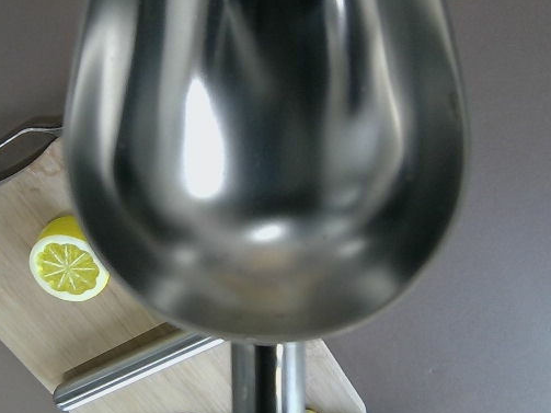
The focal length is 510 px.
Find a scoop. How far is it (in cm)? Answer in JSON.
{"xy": [265, 114], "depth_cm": 12.8}
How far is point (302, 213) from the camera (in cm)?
12.2
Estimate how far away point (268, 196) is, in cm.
12.3
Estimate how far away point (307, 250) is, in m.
0.119
